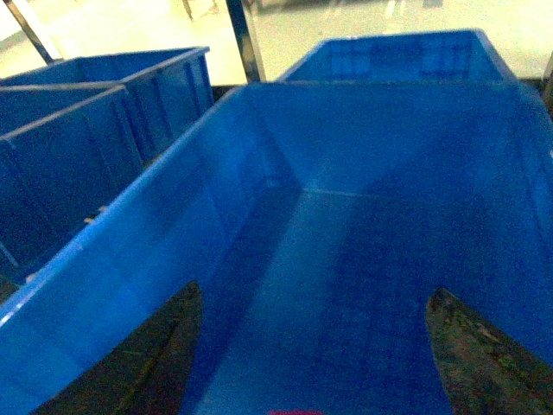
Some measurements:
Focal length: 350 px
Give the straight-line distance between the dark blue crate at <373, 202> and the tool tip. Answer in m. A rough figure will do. 0.39 m
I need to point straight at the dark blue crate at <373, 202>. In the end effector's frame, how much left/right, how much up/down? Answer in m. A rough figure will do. right: 0.11 m, down: 0.15 m
